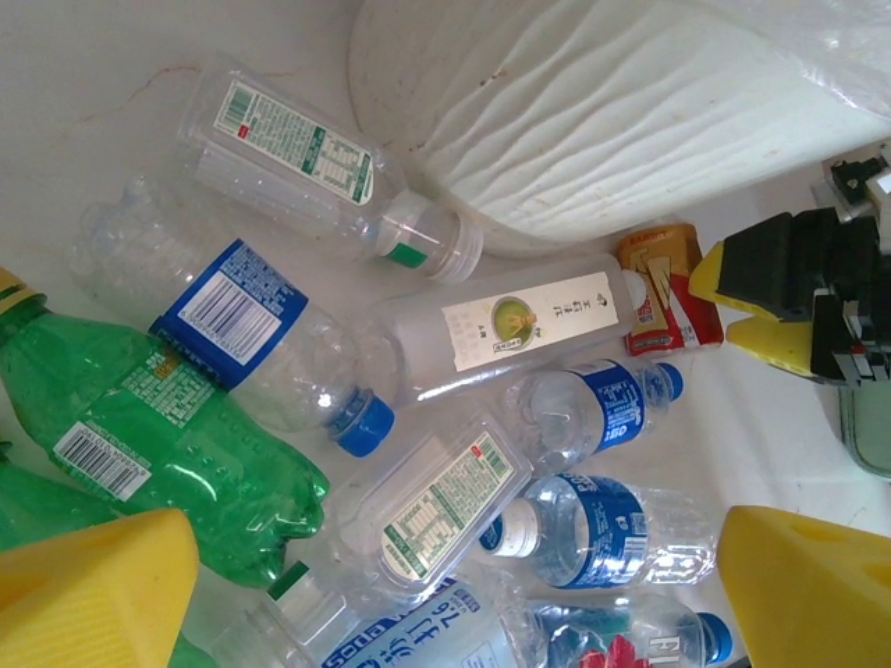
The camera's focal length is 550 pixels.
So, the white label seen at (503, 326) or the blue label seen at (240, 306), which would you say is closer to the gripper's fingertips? the blue label
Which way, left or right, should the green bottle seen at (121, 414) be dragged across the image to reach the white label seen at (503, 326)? right
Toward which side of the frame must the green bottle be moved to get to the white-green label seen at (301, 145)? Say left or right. right
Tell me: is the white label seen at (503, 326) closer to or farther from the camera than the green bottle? farther
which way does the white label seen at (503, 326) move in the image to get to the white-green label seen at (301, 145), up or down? up
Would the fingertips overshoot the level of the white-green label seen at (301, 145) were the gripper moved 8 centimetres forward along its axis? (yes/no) no
